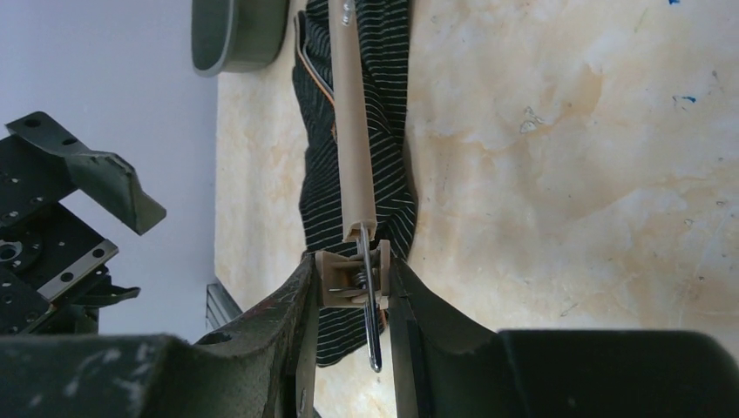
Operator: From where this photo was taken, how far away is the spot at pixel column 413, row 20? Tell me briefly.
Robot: Roughly 0.236 meters.
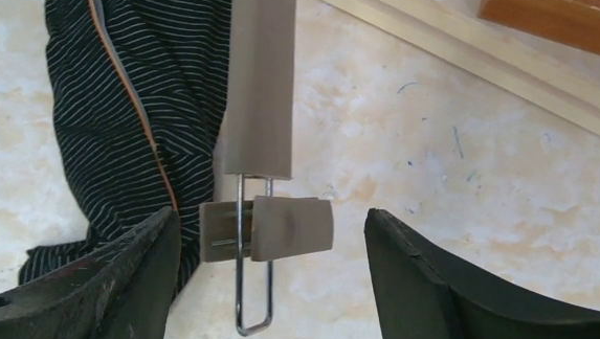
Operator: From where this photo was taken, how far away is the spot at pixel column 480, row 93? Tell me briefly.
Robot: Roughly 0.339 meters.
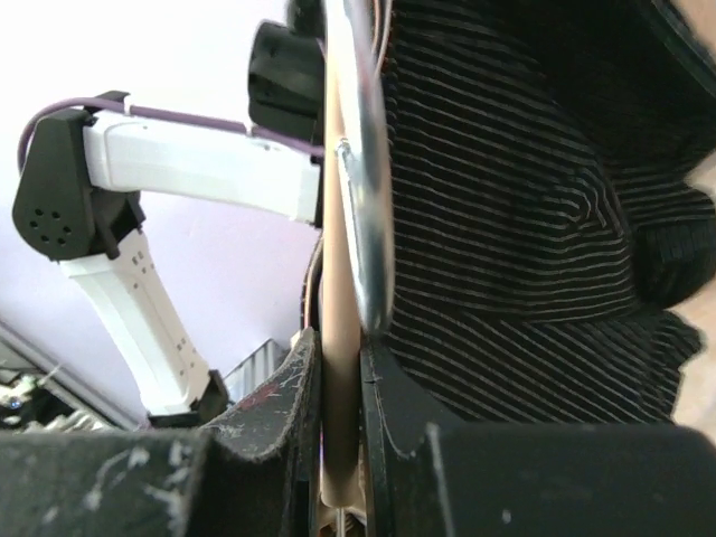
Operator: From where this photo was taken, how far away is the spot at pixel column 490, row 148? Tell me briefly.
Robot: Roughly 0.162 meters.
